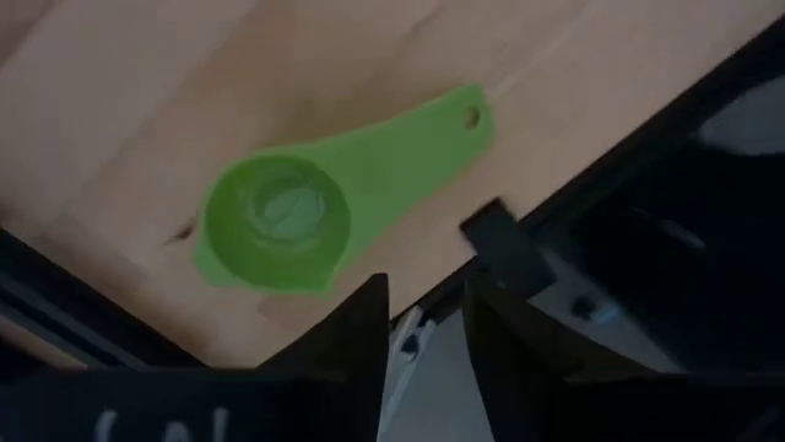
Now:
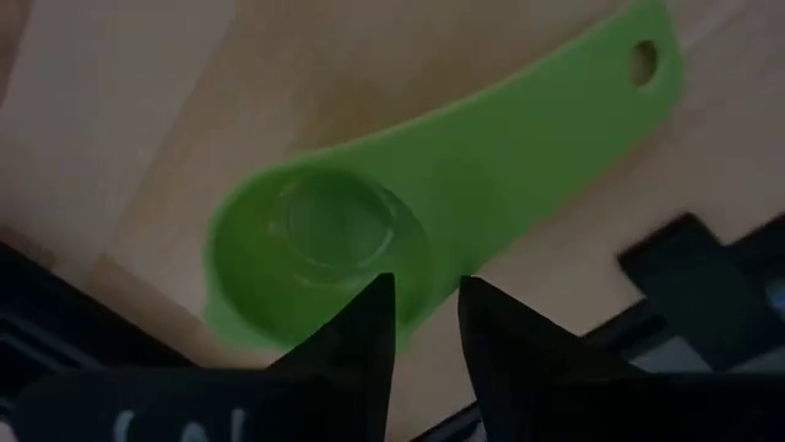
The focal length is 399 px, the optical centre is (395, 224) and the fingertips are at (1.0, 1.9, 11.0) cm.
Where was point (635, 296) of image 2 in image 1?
[471, 254]
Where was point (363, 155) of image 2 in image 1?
[317, 153]
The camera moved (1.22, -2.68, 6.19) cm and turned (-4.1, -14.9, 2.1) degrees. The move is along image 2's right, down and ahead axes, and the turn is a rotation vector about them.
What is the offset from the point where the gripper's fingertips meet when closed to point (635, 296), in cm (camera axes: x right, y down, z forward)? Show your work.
Same point in image 1: (471, 254)
Lens distortion: small
Corrected for the turn = (471, 254) rotated by (4.1, 14.9, -2.1) degrees = (587, 222)
Shift in y = 222 - 296 = -74 px
Pixels from centre = 222 - 224 = -2 px
Depth = (focal length · move down - pixels from centre · move ahead) / shift = (399 · (-2.68) - (-2) · 6.19) / (-74) = (-1069.32 - (-12.38)) / (-74) = -1056.94 / (-74) = 14.3 cm
Right of the camera = (x - centre x) · depth / focal length = (635 - 395) · 14.3 / 399 = 8.6 cm
Down from the camera = (y - centre y) · depth / focal length = (296 - 224) · 14.3 / 399 = 2.6 cm
From the fingertips = (right, down, depth) - fingertips = (8.6, 2.6, 14.3) - (1.0, 1.9, 11.0) = (7.6, 0.7, 3.3) cm
Would closing now pinch that exact spot? no
